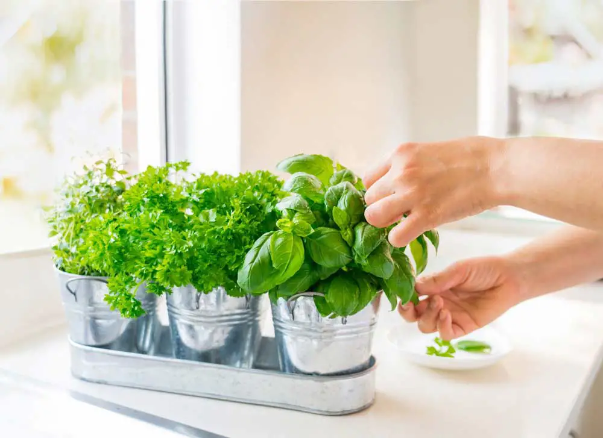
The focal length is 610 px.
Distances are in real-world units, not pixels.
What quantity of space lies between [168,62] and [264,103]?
27 centimetres

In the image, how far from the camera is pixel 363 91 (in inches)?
66.1

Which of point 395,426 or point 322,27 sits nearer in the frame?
point 395,426

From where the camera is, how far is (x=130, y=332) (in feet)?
2.87

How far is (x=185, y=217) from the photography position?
80 cm

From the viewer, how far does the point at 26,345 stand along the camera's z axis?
1.04m

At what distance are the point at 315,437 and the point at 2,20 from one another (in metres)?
0.92

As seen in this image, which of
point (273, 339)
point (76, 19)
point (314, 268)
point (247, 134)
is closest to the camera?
point (314, 268)

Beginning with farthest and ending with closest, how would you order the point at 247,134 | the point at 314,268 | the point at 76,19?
the point at 247,134
the point at 76,19
the point at 314,268

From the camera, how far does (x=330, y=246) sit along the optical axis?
0.68 meters

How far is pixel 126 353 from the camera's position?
0.84 m

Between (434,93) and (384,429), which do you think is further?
(434,93)

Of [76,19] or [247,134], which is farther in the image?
[247,134]

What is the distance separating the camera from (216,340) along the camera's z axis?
816mm

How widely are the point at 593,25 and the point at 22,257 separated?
1.39 meters

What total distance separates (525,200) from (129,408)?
0.55 meters

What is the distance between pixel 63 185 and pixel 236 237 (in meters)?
0.35

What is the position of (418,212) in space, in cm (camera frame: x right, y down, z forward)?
(13, -1, 69)

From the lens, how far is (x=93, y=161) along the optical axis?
4.35 ft

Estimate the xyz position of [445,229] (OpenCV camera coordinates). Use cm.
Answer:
(39, 3, 164)

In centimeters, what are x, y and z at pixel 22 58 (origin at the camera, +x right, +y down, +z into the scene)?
(-53, -30, 115)

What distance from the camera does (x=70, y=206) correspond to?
35.2 inches

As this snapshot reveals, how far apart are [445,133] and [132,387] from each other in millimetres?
1136
